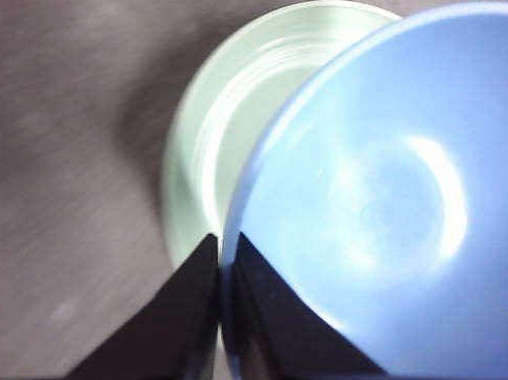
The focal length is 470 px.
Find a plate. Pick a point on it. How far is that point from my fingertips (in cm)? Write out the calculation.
Where the fingertips would meet: pixel (230, 247), depth ≈ 12.3 cm
Plate: pixel (219, 127), depth ≈ 24.6 cm
Forward = object depth - fingertip depth = 24.6 - 12.3 = 12.3 cm
Right of the fingertips ≈ -0.5 cm
Down from the fingertips ≈ -3.3 cm
Straight-line distance = √(forward² + right² + down²) = √(12.3² + (-0.5)² + (-3.3)²) = 12.7 cm
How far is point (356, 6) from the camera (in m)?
0.26
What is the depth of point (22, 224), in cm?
21.9
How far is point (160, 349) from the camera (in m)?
0.07
